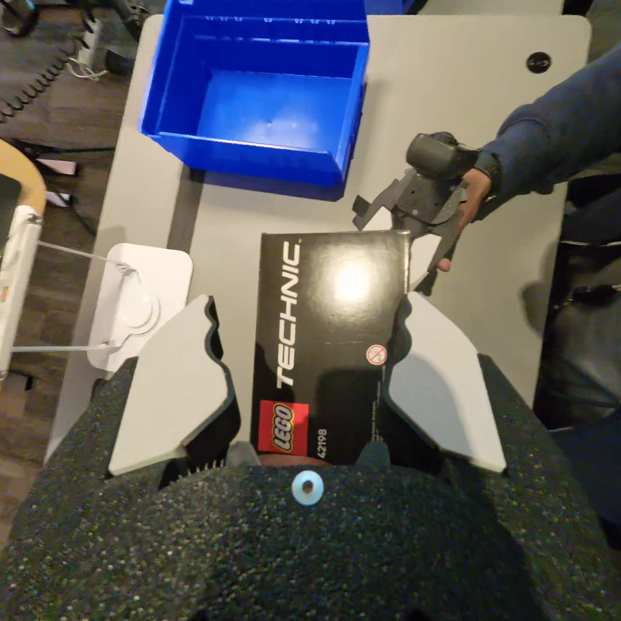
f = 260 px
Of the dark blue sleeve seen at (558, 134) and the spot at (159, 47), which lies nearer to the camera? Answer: It's the dark blue sleeve seen at (558, 134).
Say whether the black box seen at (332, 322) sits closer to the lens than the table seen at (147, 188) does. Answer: Yes.
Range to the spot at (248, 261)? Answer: Estimated at 0.441m.
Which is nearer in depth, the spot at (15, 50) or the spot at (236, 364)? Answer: The spot at (236, 364) is closer.
